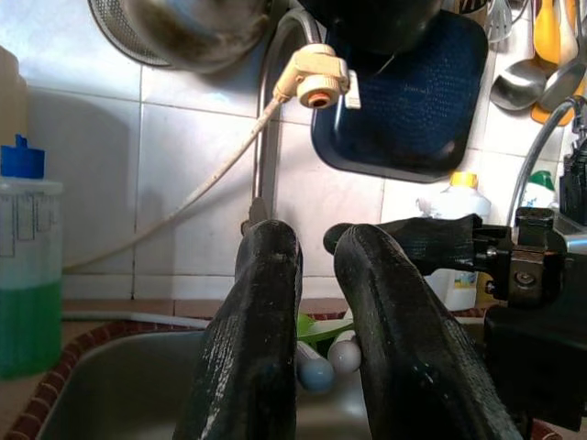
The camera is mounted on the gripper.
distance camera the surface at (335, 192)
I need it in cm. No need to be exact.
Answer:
58 cm
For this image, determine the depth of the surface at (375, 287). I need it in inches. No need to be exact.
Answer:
3 in
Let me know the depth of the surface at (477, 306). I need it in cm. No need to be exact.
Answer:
62 cm
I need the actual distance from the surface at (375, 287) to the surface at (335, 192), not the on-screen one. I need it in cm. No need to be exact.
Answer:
51 cm
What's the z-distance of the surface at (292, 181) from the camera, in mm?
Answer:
557 mm
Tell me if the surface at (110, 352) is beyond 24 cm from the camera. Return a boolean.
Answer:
true
